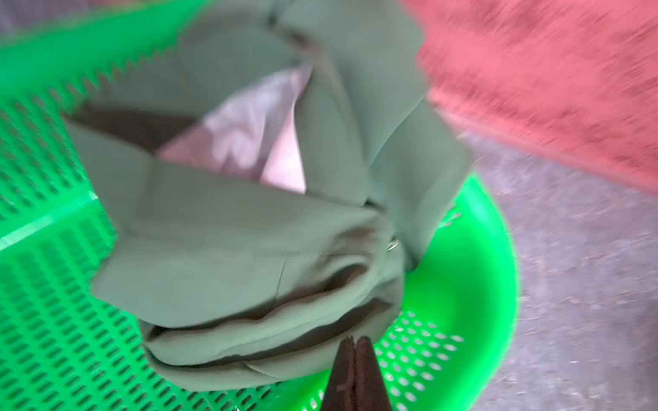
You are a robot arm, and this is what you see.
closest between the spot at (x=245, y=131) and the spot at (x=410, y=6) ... spot at (x=245, y=131)
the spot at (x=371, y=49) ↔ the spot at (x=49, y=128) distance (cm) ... 18.6
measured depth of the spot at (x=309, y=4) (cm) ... 17.7
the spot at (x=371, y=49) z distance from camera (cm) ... 17.9
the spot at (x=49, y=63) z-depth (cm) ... 14.6
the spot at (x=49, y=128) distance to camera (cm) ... 16.9
